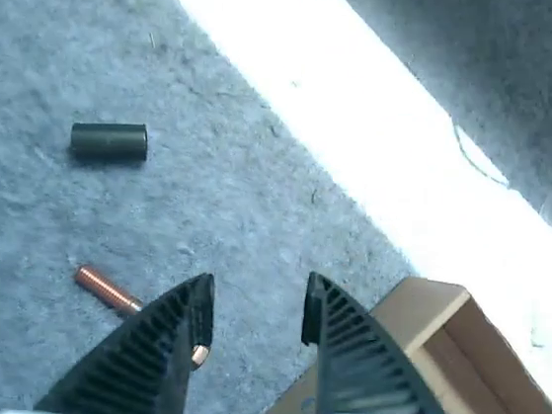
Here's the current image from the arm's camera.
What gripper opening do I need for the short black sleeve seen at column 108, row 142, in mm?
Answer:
~19 mm
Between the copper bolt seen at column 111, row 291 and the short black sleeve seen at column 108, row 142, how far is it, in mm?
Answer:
~72 mm
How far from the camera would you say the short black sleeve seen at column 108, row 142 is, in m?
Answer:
~0.212 m
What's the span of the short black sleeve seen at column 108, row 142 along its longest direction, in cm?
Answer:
~3.5 cm
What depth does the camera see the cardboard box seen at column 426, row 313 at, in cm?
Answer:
~21.1 cm
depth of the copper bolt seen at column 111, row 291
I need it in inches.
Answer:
~8.5 in
